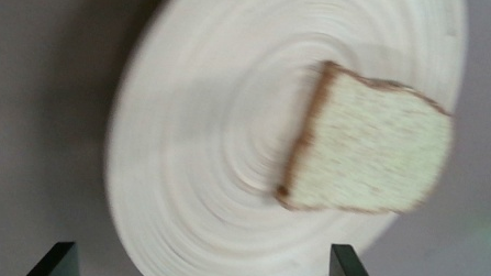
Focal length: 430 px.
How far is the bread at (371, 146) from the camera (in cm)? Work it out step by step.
Real size ≈ 11.2 cm
Edges: (349, 210), (394, 83)
Apparent size = √((394 − 349)² + (210 − 83)²) = 135 px
Distance from the camera = focal length × real size ÷ apparent size = 430 × 11.2 ÷ 135 = 35.7 cm
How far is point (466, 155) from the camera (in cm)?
52.7
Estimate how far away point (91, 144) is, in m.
0.262
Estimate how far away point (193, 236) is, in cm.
30.3
